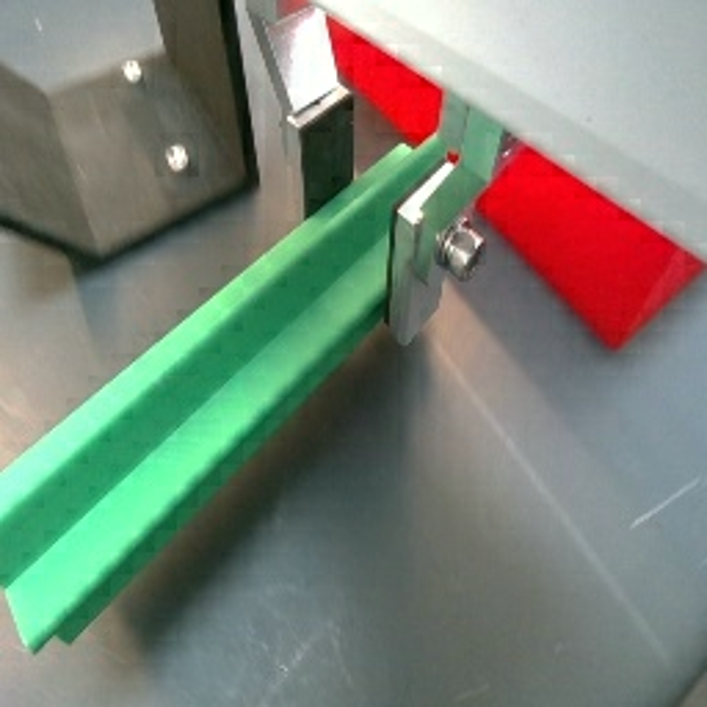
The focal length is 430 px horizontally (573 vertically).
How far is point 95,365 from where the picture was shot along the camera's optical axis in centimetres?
16.4

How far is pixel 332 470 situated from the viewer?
14.4cm

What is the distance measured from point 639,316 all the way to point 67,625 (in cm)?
18.9

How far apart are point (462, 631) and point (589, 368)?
0.090 meters

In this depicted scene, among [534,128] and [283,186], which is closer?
[534,128]

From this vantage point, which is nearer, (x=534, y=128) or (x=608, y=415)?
(x=534, y=128)

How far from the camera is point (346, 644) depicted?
120 millimetres

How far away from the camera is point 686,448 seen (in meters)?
0.146

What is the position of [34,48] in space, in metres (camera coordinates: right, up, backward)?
(-0.203, 0.150, -0.279)

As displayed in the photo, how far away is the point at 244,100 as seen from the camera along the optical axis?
185 millimetres

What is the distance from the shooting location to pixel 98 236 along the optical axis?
0.187m

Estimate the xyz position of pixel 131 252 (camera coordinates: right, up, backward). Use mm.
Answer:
(-96, 34, -192)

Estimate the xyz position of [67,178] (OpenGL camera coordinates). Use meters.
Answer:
(-0.131, 0.062, -0.201)

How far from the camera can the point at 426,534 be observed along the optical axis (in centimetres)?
13.4

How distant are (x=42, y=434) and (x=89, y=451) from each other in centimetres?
5.8

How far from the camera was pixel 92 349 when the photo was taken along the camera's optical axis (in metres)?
0.168

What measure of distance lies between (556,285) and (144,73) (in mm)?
240

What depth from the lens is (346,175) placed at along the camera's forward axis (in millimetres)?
158

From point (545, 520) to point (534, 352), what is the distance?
0.051 metres

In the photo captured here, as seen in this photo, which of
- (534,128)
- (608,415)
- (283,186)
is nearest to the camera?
(534,128)

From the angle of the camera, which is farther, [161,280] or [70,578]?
[161,280]

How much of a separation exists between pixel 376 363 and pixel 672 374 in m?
0.110

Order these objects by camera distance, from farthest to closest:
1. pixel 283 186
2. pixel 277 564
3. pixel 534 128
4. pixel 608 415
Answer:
1. pixel 283 186
2. pixel 608 415
3. pixel 277 564
4. pixel 534 128
